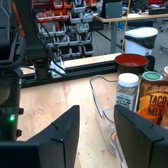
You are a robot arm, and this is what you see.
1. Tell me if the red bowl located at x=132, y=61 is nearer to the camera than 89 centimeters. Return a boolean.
true
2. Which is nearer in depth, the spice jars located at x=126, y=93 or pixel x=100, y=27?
spice jars located at x=126, y=93
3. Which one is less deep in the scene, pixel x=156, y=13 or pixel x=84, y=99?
pixel x=84, y=99
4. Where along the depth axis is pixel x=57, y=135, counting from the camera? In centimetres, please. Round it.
6
